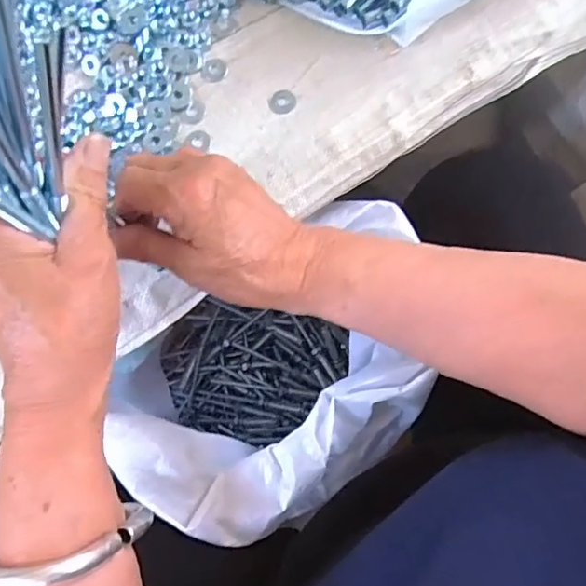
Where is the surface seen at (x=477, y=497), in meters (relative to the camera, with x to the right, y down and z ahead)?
(0.094, 0.104, 0.277)

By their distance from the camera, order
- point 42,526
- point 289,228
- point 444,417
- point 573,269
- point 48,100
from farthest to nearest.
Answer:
point 444,417 > point 48,100 > point 289,228 > point 573,269 > point 42,526

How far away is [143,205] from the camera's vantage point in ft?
0.969

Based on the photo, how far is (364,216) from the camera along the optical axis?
41.5 centimetres

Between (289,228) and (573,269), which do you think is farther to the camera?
(289,228)

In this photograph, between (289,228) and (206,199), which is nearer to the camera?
(206,199)

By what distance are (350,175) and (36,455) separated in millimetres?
273

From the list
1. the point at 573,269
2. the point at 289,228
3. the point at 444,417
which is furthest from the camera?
the point at 444,417

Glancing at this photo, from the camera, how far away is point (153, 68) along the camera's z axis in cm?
40.1

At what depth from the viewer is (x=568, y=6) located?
418 mm

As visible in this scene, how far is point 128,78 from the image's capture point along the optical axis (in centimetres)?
40.3

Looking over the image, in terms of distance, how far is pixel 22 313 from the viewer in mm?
231

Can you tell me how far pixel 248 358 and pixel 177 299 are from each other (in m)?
0.333

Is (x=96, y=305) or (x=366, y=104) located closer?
(x=96, y=305)

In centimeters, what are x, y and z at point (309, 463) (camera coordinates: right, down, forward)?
(1.3, 13.3, 42.5)

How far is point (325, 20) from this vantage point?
0.418m

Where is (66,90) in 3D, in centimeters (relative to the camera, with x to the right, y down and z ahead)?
(-16.7, -14.9, 40.2)

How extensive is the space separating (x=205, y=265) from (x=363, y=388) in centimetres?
21.9

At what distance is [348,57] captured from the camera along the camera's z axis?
40.9 centimetres

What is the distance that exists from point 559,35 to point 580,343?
0.902ft

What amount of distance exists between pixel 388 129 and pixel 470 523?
26.6cm

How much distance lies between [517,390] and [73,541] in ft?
0.748

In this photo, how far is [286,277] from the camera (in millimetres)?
301
